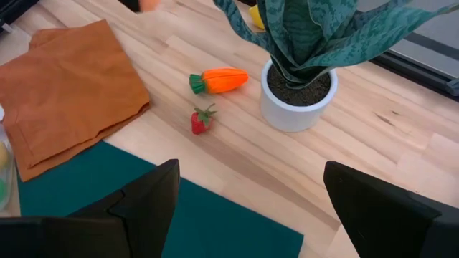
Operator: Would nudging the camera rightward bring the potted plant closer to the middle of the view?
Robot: yes
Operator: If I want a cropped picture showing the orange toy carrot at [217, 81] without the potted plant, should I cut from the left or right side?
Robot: right
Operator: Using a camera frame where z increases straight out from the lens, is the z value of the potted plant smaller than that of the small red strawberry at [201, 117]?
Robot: yes
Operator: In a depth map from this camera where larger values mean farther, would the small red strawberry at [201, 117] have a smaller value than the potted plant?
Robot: no
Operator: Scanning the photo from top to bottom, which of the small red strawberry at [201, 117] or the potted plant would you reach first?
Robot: the potted plant
